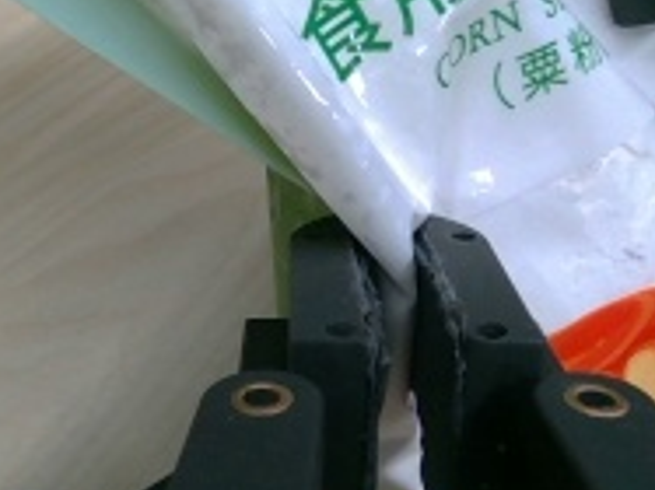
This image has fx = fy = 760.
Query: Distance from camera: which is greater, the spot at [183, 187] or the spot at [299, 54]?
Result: The spot at [183, 187]
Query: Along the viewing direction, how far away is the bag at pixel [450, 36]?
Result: 0.100 metres
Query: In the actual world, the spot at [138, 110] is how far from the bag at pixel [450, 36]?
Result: 0.159 metres
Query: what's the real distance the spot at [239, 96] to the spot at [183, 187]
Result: 0.134 metres
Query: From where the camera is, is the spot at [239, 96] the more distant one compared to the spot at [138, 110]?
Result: No
